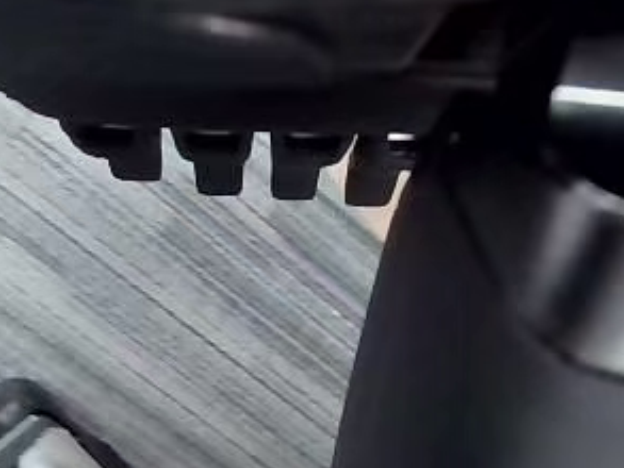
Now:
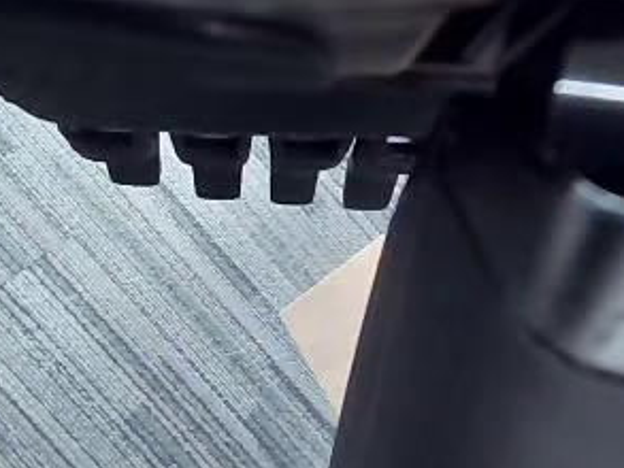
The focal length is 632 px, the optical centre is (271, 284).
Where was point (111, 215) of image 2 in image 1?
hidden
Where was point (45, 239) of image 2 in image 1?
hidden
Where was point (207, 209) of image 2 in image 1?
hidden
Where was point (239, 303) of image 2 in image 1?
hidden
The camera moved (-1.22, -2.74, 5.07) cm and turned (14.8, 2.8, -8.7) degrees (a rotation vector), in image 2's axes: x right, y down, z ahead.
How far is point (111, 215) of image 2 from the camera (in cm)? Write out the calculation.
Match in image 1: hidden, so can't triangulate
Depth ≈ 56.8 cm
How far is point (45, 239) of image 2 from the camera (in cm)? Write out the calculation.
Match in image 1: hidden, so can't triangulate
Depth ≈ 54.3 cm
